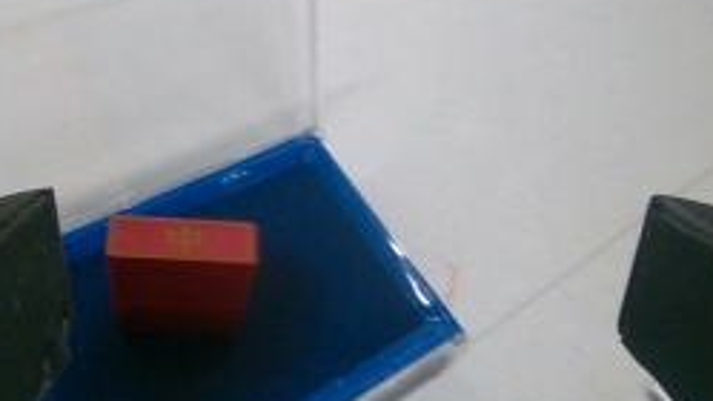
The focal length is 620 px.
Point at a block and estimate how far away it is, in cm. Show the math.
Pixel: (181, 273)
Opposite edges: (111, 272), (254, 279)
Span in the image = sqrt((254 - 111)**2 + (279 - 272)**2) = 143 px
Real span ~ 3.3 cm
Depth = focal length * real span / span in the image = 620 * 3.3 / 143 = 14.3 cm
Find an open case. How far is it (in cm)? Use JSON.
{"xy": [385, 242], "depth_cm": 19.5}
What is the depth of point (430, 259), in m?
0.215
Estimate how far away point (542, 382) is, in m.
0.200
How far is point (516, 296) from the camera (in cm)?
21.4
